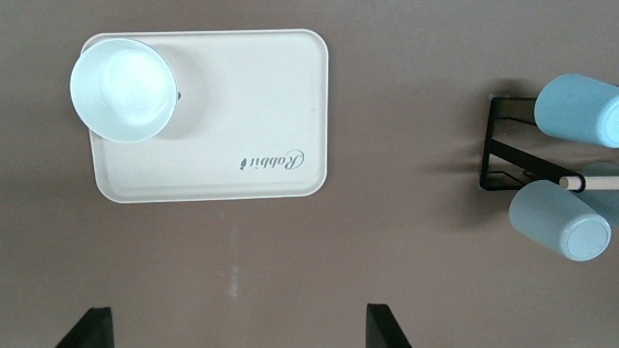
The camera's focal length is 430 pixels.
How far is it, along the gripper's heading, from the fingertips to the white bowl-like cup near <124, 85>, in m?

0.373 meters

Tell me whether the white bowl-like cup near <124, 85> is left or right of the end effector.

Left

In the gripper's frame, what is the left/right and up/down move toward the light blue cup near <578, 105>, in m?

0.333 meters right, then 0.086 meters up

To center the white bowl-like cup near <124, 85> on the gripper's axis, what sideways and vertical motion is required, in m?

0.168 meters left, then 0.111 meters up

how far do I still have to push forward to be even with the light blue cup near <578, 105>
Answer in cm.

28.8 centimeters

